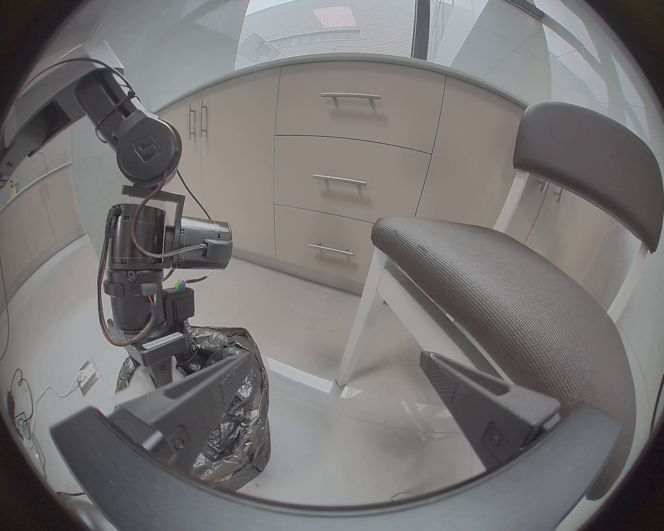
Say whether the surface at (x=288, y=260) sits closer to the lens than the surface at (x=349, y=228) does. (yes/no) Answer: No
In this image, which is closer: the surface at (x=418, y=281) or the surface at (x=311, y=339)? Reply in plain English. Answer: It's the surface at (x=418, y=281).
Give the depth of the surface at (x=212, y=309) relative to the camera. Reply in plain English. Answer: Estimated at 57.4cm.
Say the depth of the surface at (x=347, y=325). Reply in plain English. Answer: 61.3cm.
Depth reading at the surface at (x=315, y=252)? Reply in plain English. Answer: About 63.5cm.
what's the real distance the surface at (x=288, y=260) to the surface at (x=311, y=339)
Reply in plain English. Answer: The distance is about 31.2cm.
